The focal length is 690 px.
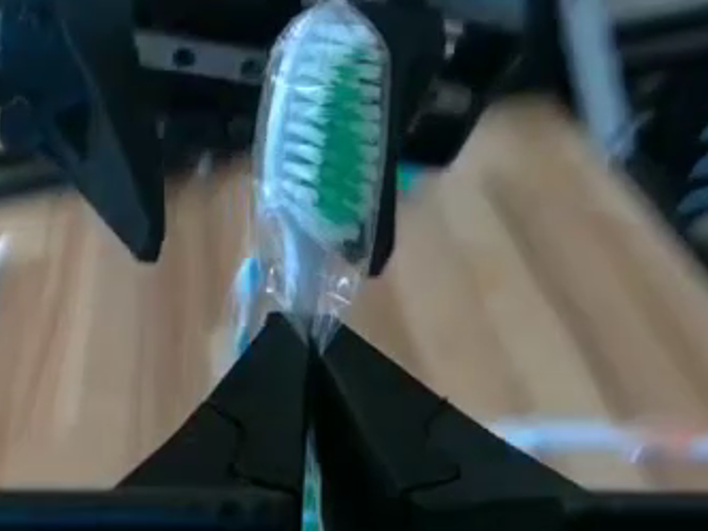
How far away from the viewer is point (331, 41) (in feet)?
0.35

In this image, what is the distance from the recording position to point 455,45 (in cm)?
21.8

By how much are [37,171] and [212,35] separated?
479 millimetres

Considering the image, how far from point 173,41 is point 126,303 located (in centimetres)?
34.5

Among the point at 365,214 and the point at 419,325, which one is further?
the point at 419,325

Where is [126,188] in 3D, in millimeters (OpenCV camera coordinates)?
(-48, -16, 140)

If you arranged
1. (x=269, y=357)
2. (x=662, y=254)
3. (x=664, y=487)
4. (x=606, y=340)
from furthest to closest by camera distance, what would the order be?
(x=662, y=254) → (x=606, y=340) → (x=664, y=487) → (x=269, y=357)

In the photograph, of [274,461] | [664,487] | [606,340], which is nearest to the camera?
[274,461]

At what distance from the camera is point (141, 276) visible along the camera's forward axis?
51.7 centimetres

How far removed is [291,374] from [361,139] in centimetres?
4.0

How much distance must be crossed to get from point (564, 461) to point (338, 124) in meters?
0.33

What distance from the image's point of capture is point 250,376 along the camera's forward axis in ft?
0.27

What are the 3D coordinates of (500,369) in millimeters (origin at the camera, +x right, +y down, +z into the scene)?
(85, 62, 438)

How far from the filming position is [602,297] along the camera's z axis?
1.560ft

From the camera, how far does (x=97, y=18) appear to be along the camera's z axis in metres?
0.15

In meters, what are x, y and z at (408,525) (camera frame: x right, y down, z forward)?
(0.004, 0.022, 0.061)

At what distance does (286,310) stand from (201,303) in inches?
15.88

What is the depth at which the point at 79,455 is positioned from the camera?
1.330 feet

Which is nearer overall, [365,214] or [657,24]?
[365,214]

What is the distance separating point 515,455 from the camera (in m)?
0.07

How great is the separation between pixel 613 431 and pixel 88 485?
11.64 inches

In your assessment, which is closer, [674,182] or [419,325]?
[419,325]

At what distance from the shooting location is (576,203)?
0.54 m
